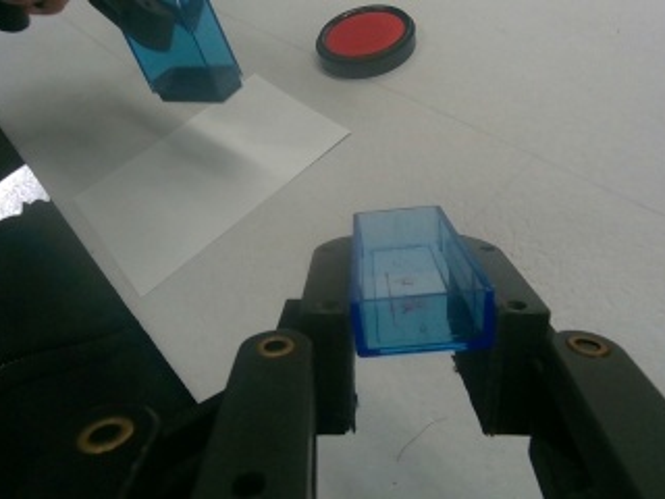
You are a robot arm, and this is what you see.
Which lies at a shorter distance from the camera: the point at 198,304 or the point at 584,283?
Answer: The point at 584,283 is nearer.
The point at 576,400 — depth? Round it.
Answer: It's roughly 2 inches from the lens.
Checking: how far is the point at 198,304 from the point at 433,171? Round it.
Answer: Roughly 5 inches.
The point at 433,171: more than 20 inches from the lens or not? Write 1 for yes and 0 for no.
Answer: 0
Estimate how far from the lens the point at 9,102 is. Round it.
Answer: Looks like 15 inches.
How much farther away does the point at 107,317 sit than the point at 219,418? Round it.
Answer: Estimated 7 inches.
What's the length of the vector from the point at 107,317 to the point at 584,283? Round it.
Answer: The distance is about 9 inches.
